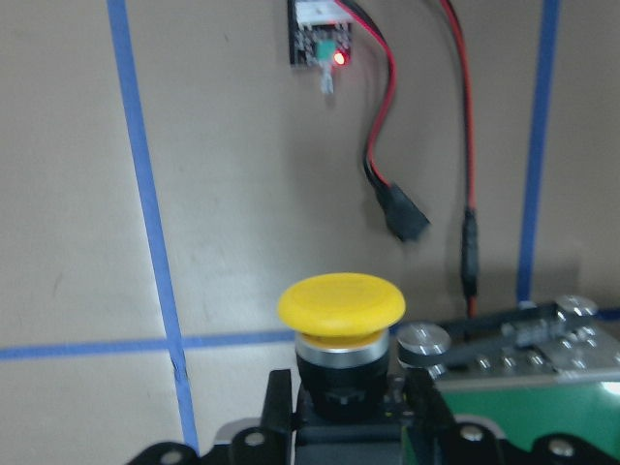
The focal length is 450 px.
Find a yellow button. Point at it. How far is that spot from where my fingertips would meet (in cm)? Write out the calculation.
Where the fingertips would meet: pixel (347, 395), depth: about 16.0 cm
Yellow button: pixel (339, 304), depth: about 13.0 cm
Forward = object depth - fingertip depth = 13.0 - 16.0 = -3.0 cm
Right of the fingertips: about -0.5 cm
Down from the fingertips: about -3.7 cm
Total distance = sqrt(forward^2 + right^2 + down^2) = sqrt((-3.0)^2 + (-0.5)^2 + (-3.7)^2) = 4.8 cm
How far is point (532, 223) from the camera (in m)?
0.26
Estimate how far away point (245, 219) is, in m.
0.26
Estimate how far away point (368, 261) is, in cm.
26.4
